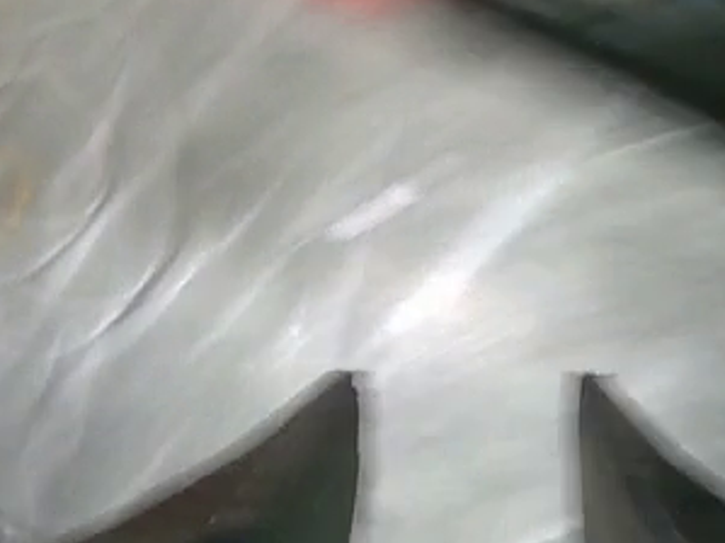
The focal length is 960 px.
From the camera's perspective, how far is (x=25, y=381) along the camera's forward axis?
0.290 metres

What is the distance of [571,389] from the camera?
0.732 ft

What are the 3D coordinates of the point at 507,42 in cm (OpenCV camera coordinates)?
(3.4, -5.4, 22.2)

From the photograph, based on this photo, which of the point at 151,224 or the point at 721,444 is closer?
the point at 721,444

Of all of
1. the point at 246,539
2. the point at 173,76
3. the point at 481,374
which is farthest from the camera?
the point at 173,76

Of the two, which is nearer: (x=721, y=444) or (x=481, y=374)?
(x=721, y=444)

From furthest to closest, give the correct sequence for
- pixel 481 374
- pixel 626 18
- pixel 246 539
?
pixel 481 374 → pixel 626 18 → pixel 246 539

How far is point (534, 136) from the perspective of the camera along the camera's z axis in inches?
8.71

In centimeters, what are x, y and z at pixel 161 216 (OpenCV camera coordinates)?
(-5.3, -1.5, 26.6)

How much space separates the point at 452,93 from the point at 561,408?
80 millimetres

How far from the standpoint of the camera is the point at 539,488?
22.9 cm

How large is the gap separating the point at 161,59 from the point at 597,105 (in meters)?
0.117

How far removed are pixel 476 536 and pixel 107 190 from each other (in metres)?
0.136

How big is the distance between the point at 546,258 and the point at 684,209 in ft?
0.112

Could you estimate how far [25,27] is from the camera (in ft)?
0.913

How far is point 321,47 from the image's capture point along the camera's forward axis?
9.52 inches

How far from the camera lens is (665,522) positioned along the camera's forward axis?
8.4cm

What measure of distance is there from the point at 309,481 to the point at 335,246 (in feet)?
0.473

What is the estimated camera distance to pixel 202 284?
262mm

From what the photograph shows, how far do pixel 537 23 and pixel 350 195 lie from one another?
0.206 feet

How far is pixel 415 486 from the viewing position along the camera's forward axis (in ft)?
0.794

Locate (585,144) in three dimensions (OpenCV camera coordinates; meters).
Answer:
(0.052, -0.030, 0.216)
